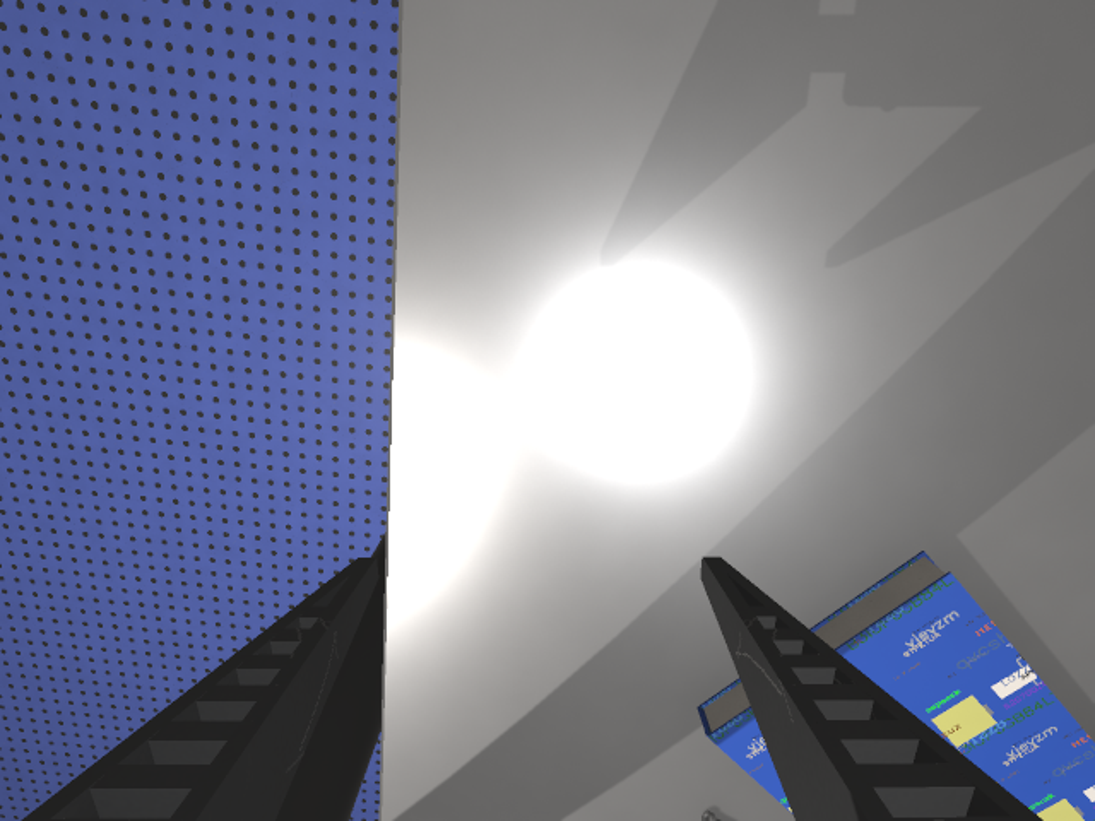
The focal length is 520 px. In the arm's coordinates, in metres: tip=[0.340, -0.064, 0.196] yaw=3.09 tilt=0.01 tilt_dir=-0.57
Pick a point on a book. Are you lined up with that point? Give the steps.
Book: pixel (943, 688)
Going straight down, the gripper lands at: (545, 416)
Error right in the image ~ 0.182 m
Error up in the image ~ -0.125 m
Image right, in the arm's axes = (cos(yaw), sin(yaw)) = (cos(3.09), sin(3.09)) = (-0.999, 0.052)
Image up, in the arm's axes = (-sin(yaw), cos(yaw)) = (-0.052, -0.999)
Move = error right * image right + error up * image up = 0.182 * (-0.999, 0.052) + (-0.125) * (-0.052, -0.999) = (-0.175, 0.134) m
Target = tip + move = (0.340, -0.064) + (-0.175, 0.134) = (0.165, 0.070) m
Distance to move = sqrt((-0.175)**2 + 0.134**2) = 0.220 m
Lined up (within 0.02 m)? 0.220 >= 0.02, so no
